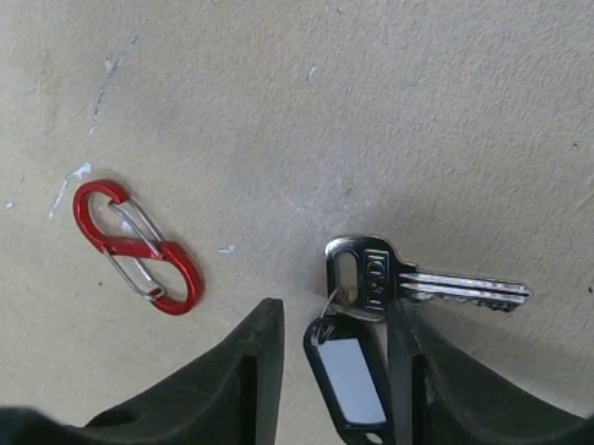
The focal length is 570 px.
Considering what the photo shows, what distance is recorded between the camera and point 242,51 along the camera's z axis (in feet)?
0.48

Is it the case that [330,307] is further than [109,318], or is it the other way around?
[109,318]

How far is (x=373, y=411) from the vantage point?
16.3 centimetres

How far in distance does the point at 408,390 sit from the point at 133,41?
120 mm

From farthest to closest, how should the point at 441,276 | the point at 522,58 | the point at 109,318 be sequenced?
the point at 109,318, the point at 441,276, the point at 522,58

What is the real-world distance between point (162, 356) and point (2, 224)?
0.08 m

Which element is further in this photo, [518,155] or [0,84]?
[0,84]

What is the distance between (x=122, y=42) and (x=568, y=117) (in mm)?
119

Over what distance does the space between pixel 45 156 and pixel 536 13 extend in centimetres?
15.3

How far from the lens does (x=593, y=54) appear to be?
11.1cm

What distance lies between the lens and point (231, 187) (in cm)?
16.2

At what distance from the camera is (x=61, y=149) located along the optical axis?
18.7 cm

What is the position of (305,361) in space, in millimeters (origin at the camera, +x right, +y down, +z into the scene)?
(3, 42, 170)

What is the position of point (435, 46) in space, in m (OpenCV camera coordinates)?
(0.031, -0.039, 0.125)

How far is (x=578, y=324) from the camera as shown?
130mm

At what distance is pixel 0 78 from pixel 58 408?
13.2 centimetres

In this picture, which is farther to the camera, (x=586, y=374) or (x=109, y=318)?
(x=109, y=318)

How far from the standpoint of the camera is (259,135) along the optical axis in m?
0.15

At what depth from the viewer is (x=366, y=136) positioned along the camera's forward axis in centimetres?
13.9

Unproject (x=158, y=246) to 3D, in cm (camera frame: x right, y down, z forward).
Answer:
(-4.2, 0.7, 17.7)

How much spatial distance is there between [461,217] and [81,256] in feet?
0.43

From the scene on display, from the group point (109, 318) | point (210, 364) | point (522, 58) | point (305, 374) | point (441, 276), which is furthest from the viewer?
point (109, 318)

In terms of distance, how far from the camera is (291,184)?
153 mm
